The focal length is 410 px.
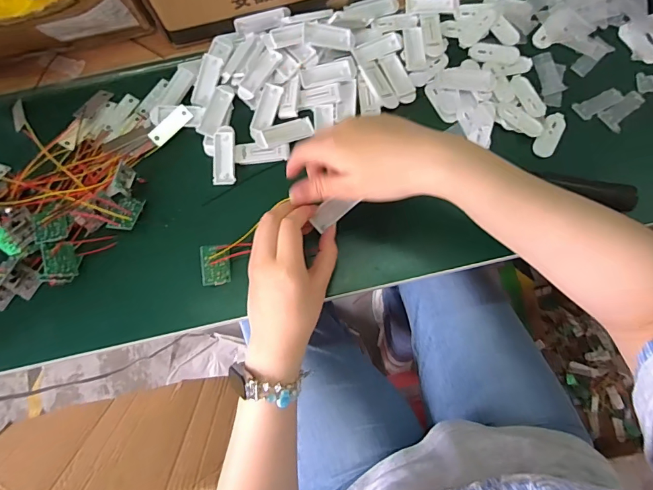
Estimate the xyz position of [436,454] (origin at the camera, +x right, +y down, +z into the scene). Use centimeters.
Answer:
(12.9, 24.3, 47.9)

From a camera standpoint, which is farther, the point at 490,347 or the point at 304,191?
the point at 490,347

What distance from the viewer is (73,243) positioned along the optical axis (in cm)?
38.9

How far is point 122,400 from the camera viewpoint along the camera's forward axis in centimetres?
78.4

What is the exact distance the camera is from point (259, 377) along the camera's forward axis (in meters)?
0.349

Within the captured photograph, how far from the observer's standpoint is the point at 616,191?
0.384m

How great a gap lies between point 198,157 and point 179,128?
38mm

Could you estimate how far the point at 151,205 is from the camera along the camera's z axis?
403mm

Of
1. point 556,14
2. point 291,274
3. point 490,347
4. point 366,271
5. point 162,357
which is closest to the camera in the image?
point 291,274

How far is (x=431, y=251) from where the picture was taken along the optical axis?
0.385 meters

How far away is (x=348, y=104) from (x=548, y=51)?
0.710 ft

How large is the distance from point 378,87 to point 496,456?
42.0 centimetres

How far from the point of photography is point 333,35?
16.54 inches

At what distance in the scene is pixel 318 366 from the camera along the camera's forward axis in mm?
580

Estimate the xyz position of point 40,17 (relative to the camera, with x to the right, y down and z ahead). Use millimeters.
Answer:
(-250, -199, 364)

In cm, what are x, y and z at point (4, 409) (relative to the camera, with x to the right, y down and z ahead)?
(-87.5, 44.7, 113.2)

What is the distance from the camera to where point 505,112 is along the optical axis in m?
0.411

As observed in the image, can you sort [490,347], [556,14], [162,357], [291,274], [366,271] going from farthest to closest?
[162,357], [490,347], [556,14], [366,271], [291,274]

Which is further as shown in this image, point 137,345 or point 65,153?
point 137,345

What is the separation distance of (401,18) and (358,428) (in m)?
0.493

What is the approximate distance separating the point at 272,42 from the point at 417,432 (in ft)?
1.670

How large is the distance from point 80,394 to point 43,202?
94.4 centimetres

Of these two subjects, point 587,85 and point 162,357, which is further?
point 162,357
